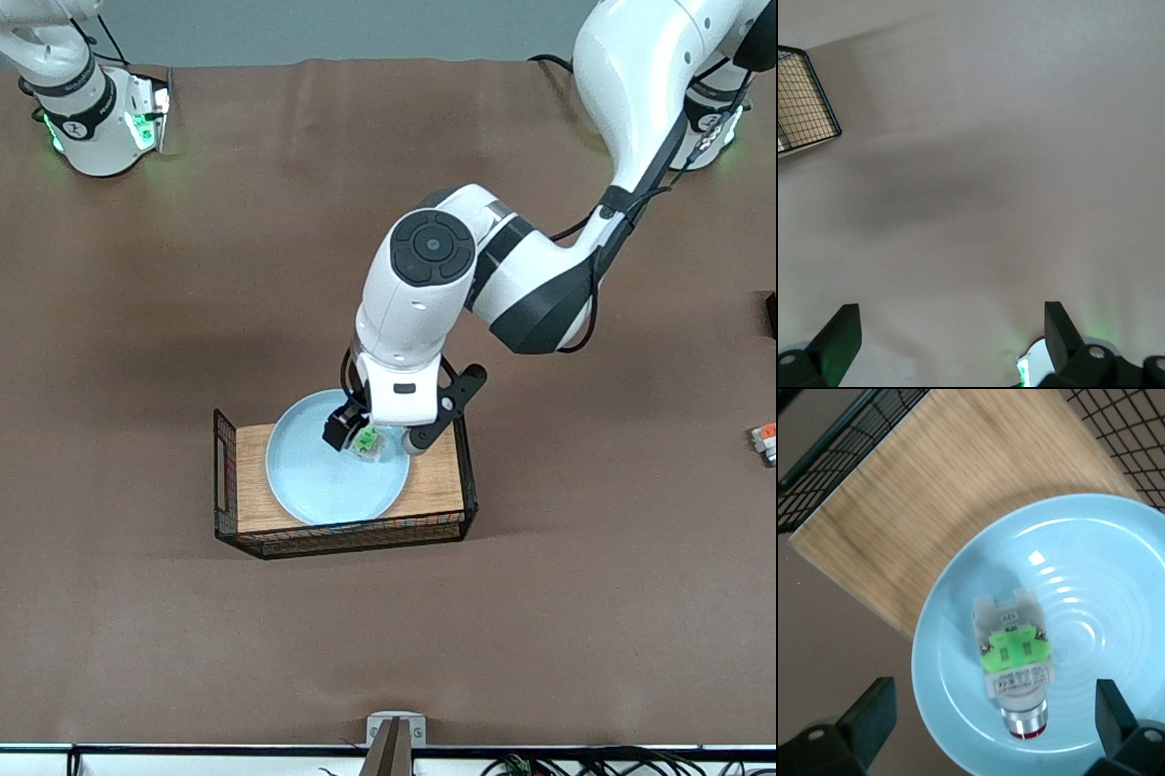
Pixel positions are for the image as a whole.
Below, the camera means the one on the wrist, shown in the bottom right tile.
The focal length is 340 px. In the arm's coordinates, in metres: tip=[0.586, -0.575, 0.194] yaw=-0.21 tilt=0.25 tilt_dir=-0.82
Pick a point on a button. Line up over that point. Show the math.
Button: at (1015, 658)
Spot straight below the gripper: (992, 684)
Error right in the image ~ 0.012 m
Error up in the image ~ 0.014 m
Image right, in the arm's axes = (cos(yaw), sin(yaw)) = (cos(-0.21), sin(-0.21)) = (0.978, -0.208)
Image up, in the arm's axes = (-sin(yaw), cos(yaw)) = (0.208, 0.978)
Move = error right * image right + error up * image up = 0.012 * (0.978, -0.208) + 0.014 * (0.208, 0.978) = (0.015, 0.011) m
New position = tip + move = (0.586, -0.575) + (0.015, 0.011) = (0.601, -0.564) m
Distance to move = sqrt(0.015**2 + 0.011**2) = 0.019 m
Lined up to begin with (within 0.02 m)? 0.019 < 0.02, so yes
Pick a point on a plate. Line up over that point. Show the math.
Plate: at (1128, 582)
Spot straight below the gripper: (992, 684)
Error right in the image ~ 0.088 m
Error up in the image ~ 0.041 m
Image right, in the arm's axes = (cos(yaw), sin(yaw)) = (cos(-0.21), sin(-0.21)) = (0.978, -0.208)
Image up, in the arm's axes = (-sin(yaw), cos(yaw)) = (0.208, 0.978)
Move = error right * image right + error up * image up = 0.088 * (0.978, -0.208) + 0.041 * (0.208, 0.978) = (0.095, 0.022) m
New position = tip + move = (0.586, -0.575) + (0.095, 0.022) = (0.681, -0.553) m
Distance to move = sqrt(0.095**2 + 0.022**2) = 0.098 m
Lined up to begin with (within 0.02 m)? 0.098 >= 0.02, so no
